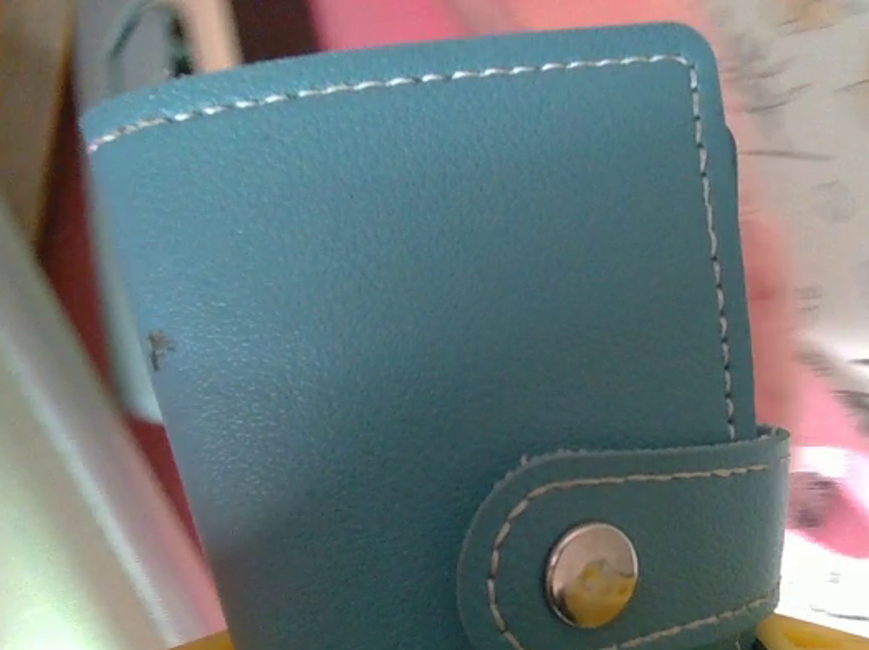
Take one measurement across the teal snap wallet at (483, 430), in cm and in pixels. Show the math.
True span ≈ 5.6 cm
Opposite edges: (182, 477), (751, 390)
Span in the image = sqrt((751 - 182)^2 + (477 - 390)^2) = 576 px
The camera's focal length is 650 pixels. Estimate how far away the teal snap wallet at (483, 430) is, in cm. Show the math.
Depth = focal length * true span / span in the image = 650 * 5.6 / 576 = 6.3 cm
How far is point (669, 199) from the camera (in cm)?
6.1
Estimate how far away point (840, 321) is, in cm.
17.2
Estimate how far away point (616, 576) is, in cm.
6.1
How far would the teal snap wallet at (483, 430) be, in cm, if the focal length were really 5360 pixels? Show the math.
Depth = focal length * true span / span in the image = 5360 * 5.6 / 576 = 52.1 cm
